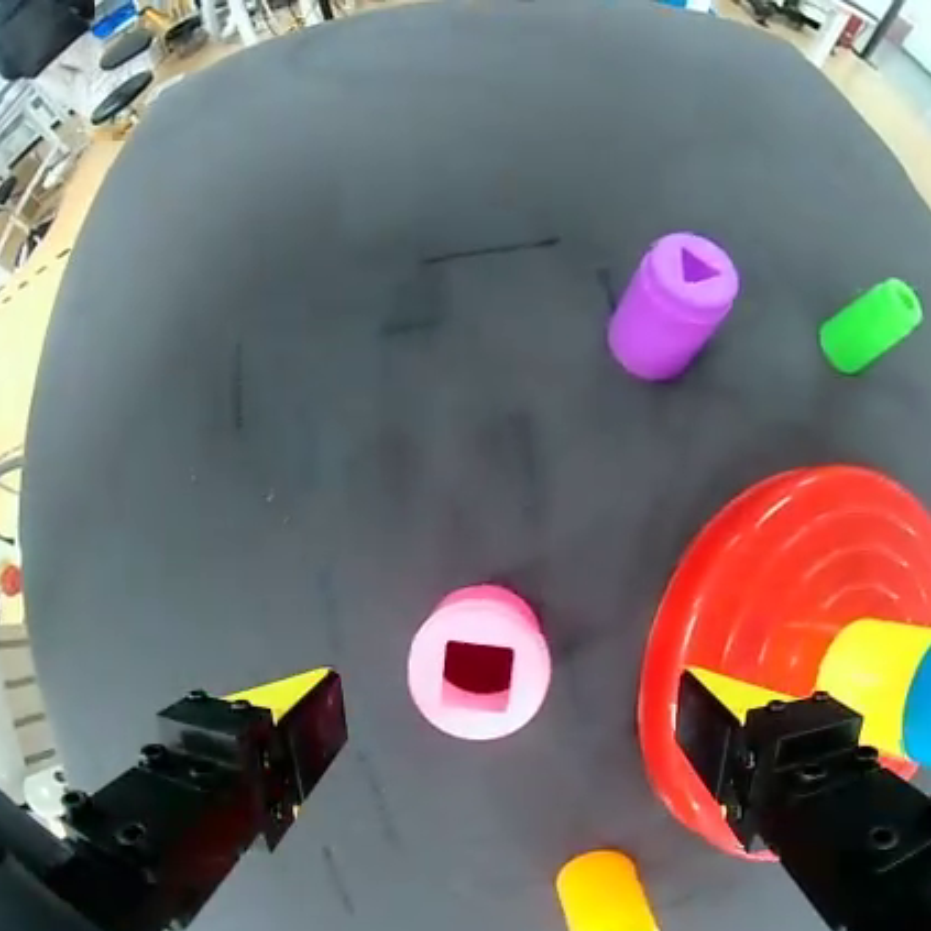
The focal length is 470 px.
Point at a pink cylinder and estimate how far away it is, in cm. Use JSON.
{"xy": [476, 665], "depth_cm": 11.0}
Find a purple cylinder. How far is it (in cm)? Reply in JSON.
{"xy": [681, 291], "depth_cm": 12.3}
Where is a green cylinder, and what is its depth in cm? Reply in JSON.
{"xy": [877, 320], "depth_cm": 14.2}
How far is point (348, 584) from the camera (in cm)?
15.8
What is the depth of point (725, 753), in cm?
7.8
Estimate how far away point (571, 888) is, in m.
0.133
